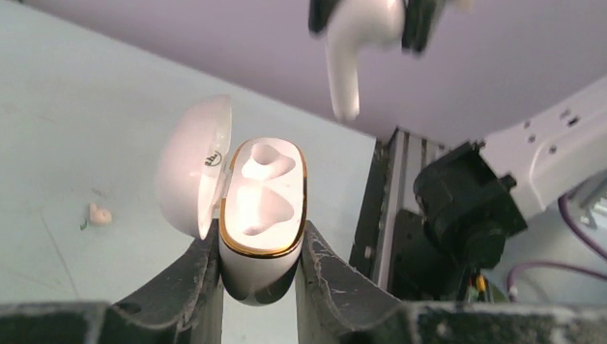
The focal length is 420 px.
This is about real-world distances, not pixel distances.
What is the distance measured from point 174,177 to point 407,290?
36.6 cm

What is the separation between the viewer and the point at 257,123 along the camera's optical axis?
59.9 centimetres

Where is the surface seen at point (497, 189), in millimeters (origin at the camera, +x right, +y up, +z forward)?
(150, -14, 336)

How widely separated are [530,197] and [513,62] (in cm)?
34.8

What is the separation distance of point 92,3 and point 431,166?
2.099 ft

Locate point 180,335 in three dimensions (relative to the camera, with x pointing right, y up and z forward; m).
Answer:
(-0.019, -0.026, 0.063)

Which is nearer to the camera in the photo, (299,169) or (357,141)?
(299,169)

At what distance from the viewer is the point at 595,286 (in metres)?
0.530

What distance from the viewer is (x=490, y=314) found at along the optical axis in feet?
0.117

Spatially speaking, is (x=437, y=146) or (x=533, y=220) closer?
(x=533, y=220)

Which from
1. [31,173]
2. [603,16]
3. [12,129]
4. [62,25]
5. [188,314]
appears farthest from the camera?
[62,25]

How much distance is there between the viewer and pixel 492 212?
0.342 metres

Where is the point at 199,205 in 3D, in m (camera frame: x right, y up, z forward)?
(-0.025, -0.008, 0.097)

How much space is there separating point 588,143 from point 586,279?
0.982 ft

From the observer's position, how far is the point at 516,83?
24.67 inches

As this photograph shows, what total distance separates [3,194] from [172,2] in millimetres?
424

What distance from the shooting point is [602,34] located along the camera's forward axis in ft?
1.871

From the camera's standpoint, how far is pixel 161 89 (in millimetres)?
596

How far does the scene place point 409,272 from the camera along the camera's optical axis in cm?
42.9

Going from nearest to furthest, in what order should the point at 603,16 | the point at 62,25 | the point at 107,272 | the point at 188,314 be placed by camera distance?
the point at 188,314 < the point at 107,272 < the point at 603,16 < the point at 62,25

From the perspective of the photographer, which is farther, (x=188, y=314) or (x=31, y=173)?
(x=31, y=173)

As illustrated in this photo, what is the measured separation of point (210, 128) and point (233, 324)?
280 mm

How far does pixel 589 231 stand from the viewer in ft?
2.045
